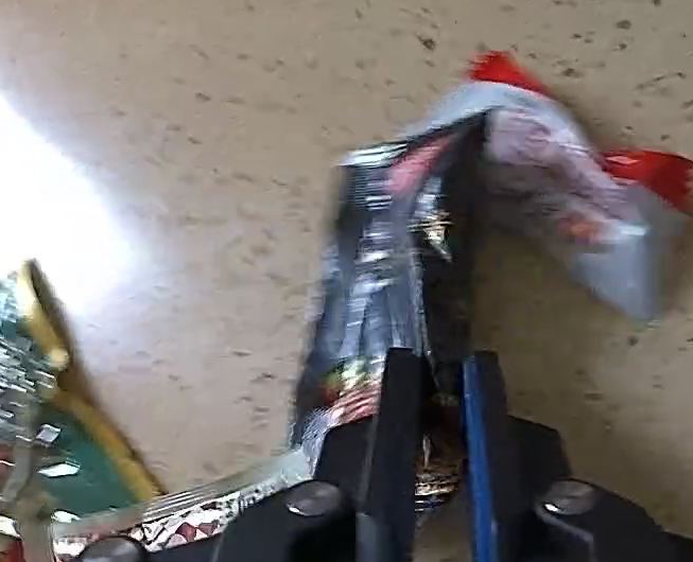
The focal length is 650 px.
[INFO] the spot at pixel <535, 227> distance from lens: 5.7 in
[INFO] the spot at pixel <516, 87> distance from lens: 5.9 in
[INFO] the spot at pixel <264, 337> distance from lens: 6.4 in
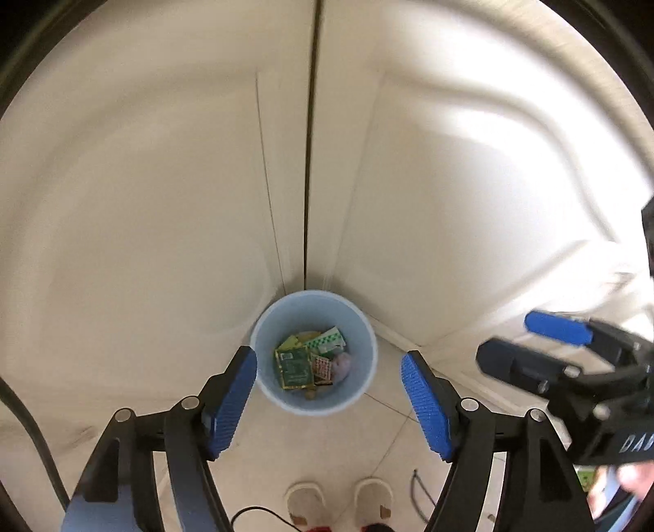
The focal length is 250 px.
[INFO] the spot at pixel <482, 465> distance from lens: 1.7 in
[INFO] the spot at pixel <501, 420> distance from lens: 2.4 in
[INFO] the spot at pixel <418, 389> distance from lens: 3.6 in
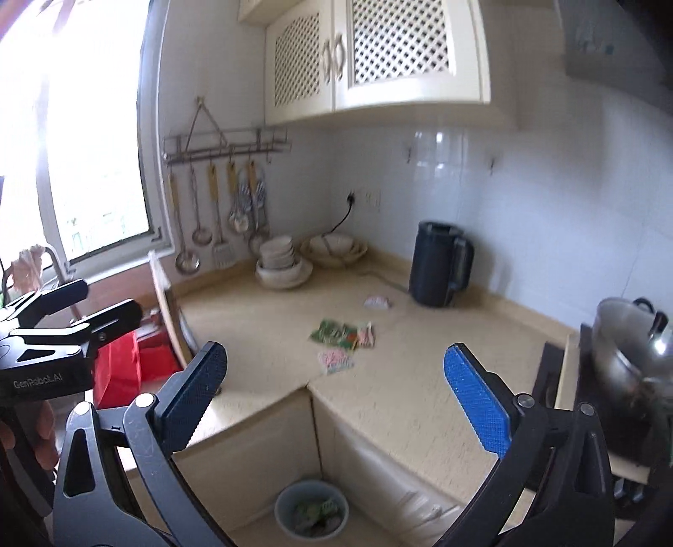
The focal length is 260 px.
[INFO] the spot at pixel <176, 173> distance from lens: 26.3 in
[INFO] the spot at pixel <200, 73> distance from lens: 22.3 in
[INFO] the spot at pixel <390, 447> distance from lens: 14.4 in
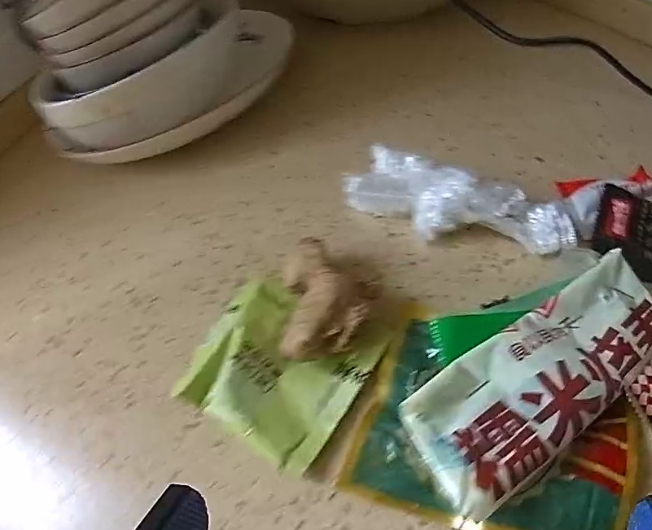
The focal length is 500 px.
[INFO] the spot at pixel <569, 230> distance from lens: 11.3 in
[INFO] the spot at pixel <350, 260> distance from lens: 12.1 in
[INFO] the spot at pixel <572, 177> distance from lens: 12.8 in
